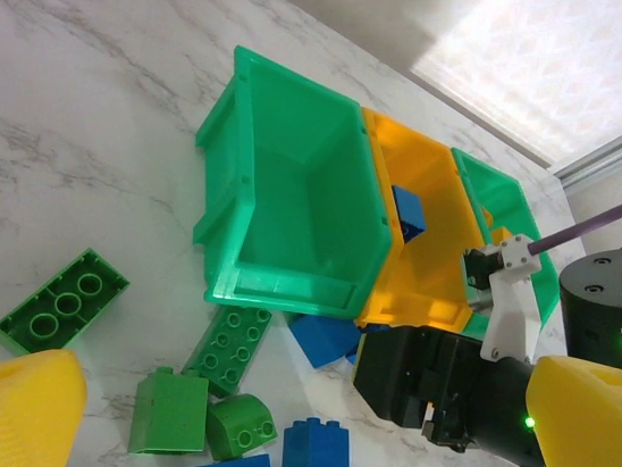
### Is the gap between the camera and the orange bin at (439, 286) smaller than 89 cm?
yes

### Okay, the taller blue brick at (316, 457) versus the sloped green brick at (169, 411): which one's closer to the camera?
sloped green brick

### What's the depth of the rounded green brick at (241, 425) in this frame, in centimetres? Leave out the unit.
25.5

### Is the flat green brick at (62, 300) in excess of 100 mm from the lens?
yes

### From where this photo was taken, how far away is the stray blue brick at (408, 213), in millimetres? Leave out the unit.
384

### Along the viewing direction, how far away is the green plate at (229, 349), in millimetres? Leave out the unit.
281

